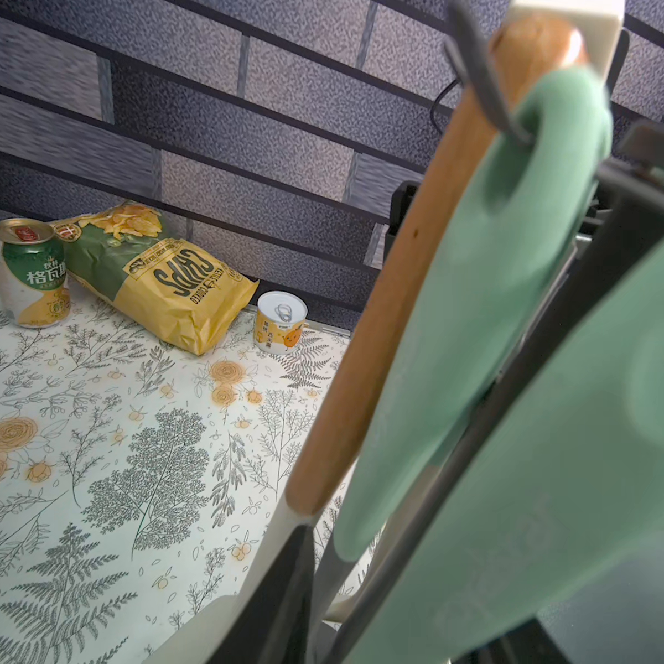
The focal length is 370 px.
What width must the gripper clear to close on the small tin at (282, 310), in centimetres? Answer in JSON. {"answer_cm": 6.8}
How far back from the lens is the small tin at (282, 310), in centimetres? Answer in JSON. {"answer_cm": 56.9}
